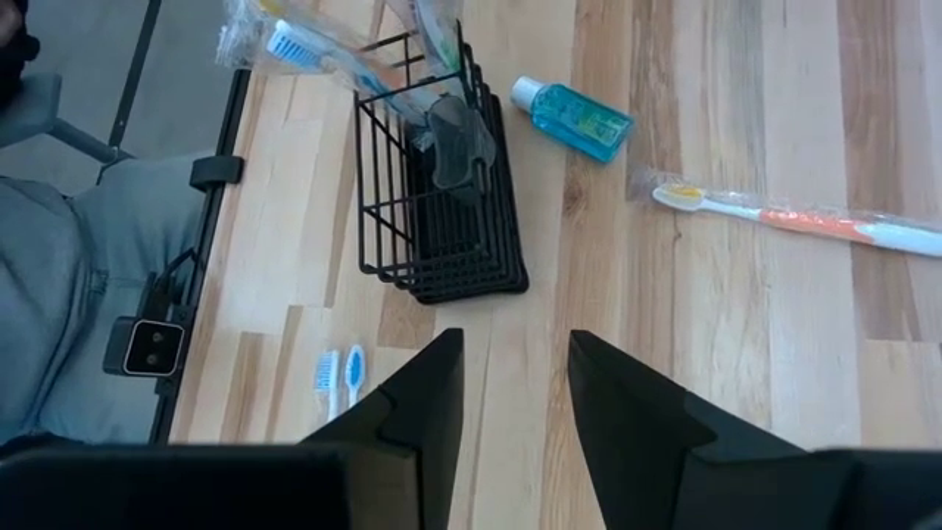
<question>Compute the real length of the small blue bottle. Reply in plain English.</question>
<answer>That's around 0.091 metres.</answer>
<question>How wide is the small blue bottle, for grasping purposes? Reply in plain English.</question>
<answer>0.035 metres</answer>
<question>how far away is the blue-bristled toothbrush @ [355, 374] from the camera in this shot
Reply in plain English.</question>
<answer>About 0.352 metres.</answer>
